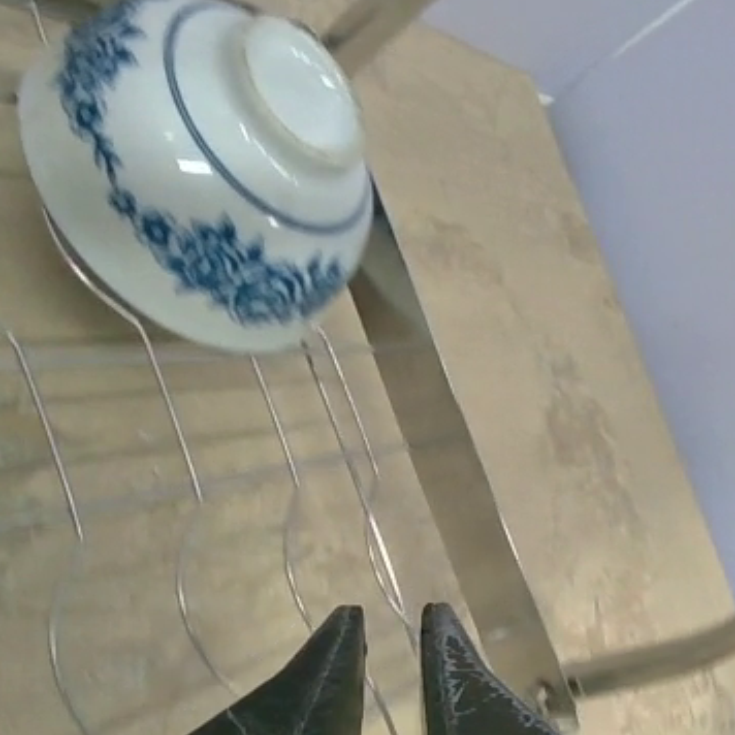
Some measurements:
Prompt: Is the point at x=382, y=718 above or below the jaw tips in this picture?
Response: Below

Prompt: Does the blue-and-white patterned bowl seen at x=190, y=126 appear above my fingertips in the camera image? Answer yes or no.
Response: Yes

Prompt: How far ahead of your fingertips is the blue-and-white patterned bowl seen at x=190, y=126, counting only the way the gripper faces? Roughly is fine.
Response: 13 centimeters

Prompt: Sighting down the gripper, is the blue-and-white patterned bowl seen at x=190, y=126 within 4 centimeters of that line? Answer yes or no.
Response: No

